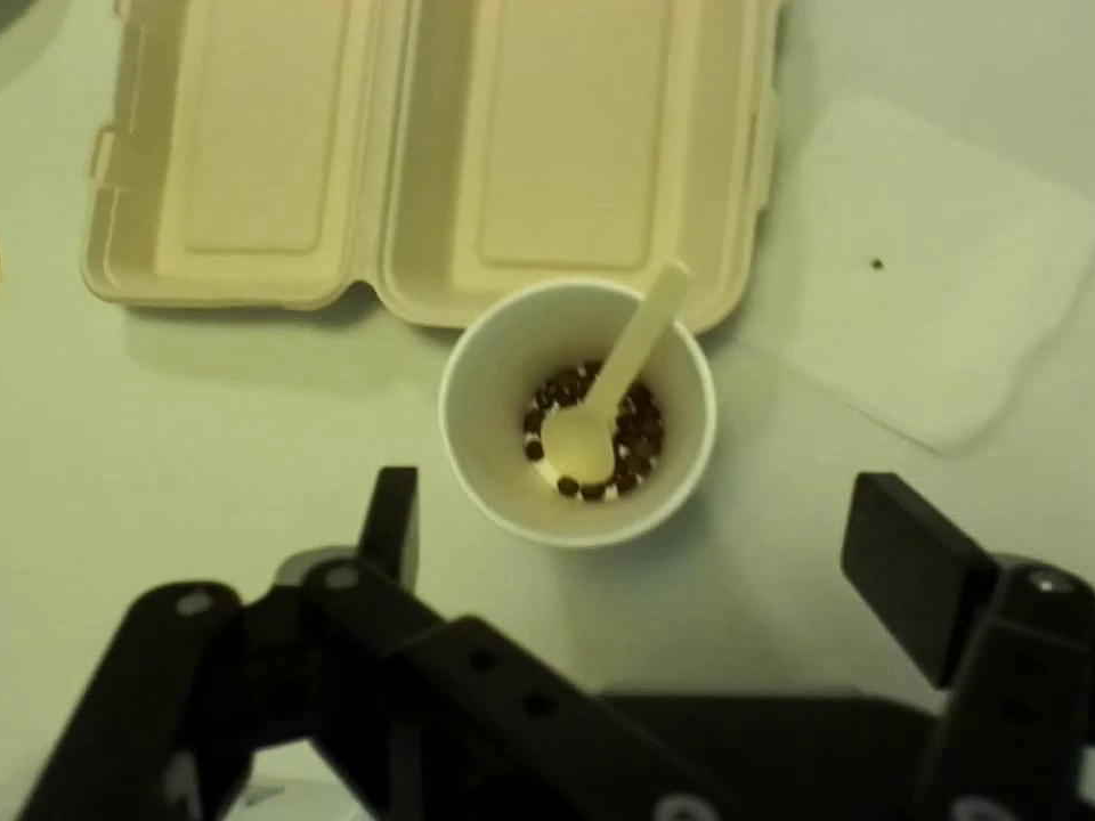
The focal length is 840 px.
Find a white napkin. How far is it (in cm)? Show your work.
Location: (926, 252)
Opposite edges: (851, 401), (972, 146)
Span in pixels = sqrt((972 - 851)^2 + (401 - 146)^2) = 282 px
Physical span: about 12.0 cm
Distance = focal length * physical span / span in pixels = 840 * 12.0 / 282 = 35.7 cm
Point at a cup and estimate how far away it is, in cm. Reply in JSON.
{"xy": [551, 328], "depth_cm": 31.1}
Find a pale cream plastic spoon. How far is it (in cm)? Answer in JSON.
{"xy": [576, 435], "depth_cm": 36.0}
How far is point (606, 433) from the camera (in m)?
0.357
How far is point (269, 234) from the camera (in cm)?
41.3
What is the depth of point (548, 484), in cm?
37.2
